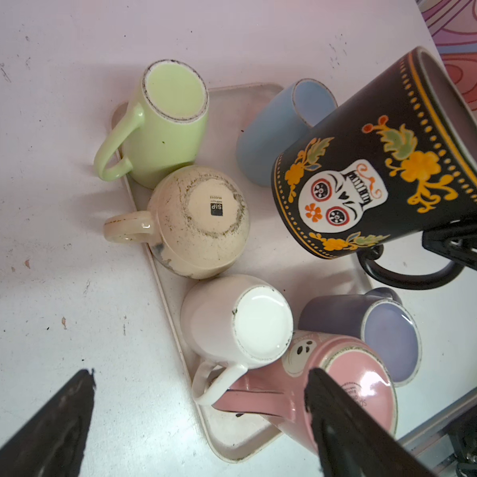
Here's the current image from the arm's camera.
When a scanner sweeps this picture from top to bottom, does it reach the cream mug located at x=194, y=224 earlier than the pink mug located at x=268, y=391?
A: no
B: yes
B
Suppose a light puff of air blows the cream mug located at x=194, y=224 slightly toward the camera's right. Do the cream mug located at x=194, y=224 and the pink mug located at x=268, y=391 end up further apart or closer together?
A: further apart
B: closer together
B
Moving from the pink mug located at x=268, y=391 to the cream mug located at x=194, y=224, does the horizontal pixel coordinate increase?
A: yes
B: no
B
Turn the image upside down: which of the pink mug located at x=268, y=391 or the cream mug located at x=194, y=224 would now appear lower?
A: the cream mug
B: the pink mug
A
